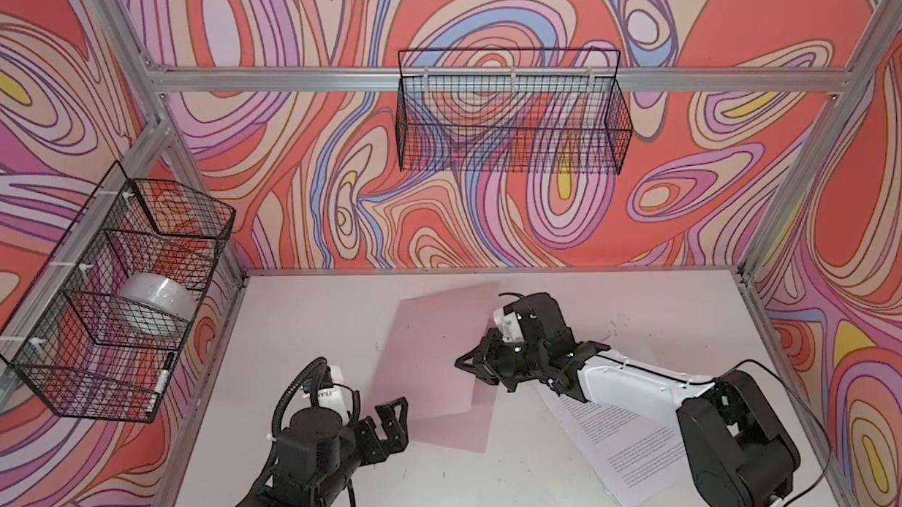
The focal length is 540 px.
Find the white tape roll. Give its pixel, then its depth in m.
(146, 300), 0.720 m
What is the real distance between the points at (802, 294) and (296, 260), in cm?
109.9
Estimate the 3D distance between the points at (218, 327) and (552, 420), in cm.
75.8
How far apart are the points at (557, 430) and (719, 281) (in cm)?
58.9
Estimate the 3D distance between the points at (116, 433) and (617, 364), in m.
0.779
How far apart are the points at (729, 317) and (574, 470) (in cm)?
52.3
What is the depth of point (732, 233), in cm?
122.9
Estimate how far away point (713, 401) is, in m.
0.573
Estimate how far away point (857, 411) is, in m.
0.934
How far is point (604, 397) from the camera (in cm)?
69.0
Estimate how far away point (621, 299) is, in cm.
122.5
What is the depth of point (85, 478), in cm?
77.9
